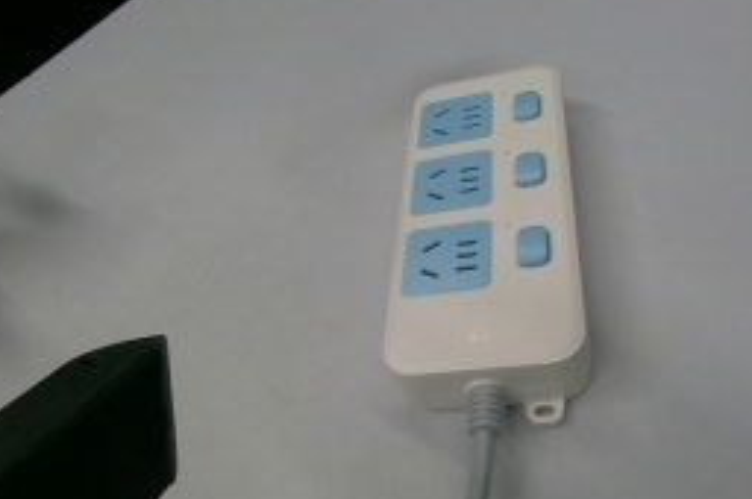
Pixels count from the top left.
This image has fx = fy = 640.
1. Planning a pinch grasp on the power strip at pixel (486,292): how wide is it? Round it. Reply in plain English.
About 3 in.
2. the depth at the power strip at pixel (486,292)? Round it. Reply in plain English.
Maybe 9 in.
